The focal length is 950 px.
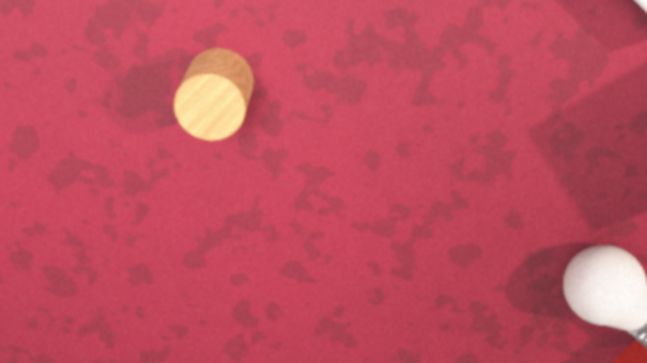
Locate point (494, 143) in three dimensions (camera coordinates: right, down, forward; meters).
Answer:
(0.055, -0.012, 0.304)

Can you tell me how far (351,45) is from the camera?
0.956ft

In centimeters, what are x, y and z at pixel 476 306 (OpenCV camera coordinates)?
(5.4, 4.4, 33.2)

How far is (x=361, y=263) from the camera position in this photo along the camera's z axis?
1.070 feet

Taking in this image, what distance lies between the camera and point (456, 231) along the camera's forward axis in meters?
0.319

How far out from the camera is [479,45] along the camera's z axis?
11.42 inches

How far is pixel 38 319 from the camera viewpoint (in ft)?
1.121

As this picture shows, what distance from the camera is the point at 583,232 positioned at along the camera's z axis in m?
0.318

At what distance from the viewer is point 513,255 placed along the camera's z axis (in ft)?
1.059

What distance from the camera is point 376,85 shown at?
0.974ft
